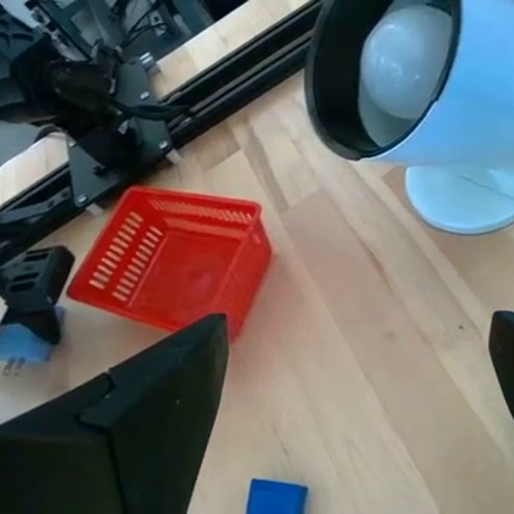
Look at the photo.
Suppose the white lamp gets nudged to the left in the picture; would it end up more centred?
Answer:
yes
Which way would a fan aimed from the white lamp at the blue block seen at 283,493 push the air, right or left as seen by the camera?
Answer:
left
